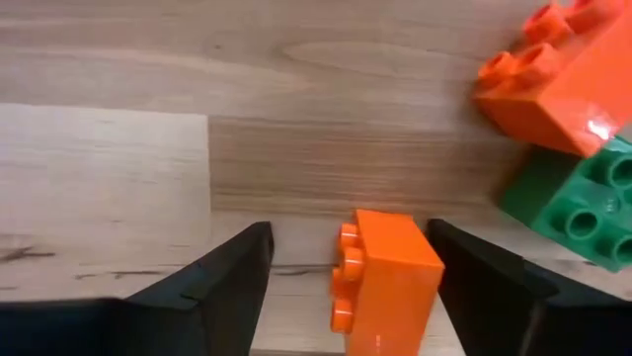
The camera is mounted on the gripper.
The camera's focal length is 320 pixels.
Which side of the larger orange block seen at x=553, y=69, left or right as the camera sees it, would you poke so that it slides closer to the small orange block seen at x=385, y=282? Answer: right
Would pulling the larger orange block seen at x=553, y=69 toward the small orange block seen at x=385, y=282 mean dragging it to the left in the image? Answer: yes
